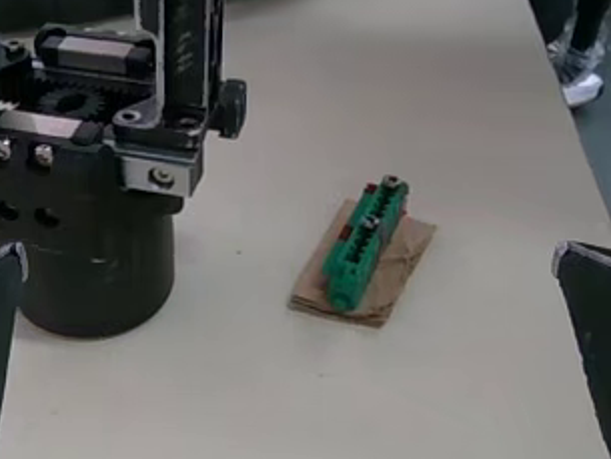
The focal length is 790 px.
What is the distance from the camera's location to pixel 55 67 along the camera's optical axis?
20.0 centimetres

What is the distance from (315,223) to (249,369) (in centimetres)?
6.3

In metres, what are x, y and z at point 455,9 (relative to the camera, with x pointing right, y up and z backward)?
(0.070, 0.104, -0.381)

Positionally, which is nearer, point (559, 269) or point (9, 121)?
point (559, 269)

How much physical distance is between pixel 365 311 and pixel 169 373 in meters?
0.056

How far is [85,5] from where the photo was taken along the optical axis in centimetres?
33.4

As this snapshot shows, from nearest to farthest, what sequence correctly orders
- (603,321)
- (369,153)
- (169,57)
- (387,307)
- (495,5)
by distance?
(603,321)
(169,57)
(387,307)
(369,153)
(495,5)

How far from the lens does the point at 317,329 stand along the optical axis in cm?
22.0

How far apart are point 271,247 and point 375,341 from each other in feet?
0.152

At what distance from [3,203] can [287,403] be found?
8.5 centimetres

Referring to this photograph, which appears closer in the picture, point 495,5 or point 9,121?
point 9,121

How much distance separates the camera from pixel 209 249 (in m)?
0.241

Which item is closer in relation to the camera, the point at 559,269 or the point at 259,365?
the point at 559,269

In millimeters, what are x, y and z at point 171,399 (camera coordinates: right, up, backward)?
(-34, -43, -198)

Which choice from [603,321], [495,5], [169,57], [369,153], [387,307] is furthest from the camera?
[495,5]

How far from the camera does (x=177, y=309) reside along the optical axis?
0.726ft

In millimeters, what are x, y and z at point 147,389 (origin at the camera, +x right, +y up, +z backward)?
(-40, -41, -200)

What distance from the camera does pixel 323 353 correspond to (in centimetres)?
21.4

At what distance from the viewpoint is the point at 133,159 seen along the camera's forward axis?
0.174m

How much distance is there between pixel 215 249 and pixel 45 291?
2.34 inches

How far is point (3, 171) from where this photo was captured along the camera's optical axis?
0.554 feet

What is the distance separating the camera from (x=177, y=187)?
0.177m

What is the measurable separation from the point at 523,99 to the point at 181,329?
0.585ft
